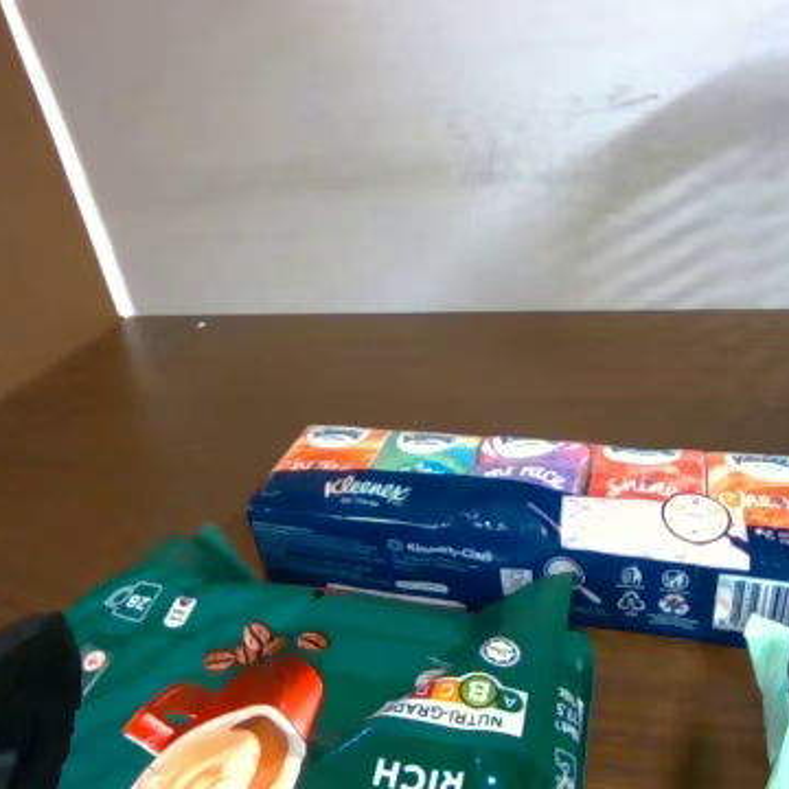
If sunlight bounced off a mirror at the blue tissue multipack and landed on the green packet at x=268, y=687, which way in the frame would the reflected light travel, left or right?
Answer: left
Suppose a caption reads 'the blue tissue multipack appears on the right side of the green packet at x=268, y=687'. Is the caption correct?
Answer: yes
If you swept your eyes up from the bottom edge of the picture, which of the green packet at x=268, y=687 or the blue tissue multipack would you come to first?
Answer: the green packet
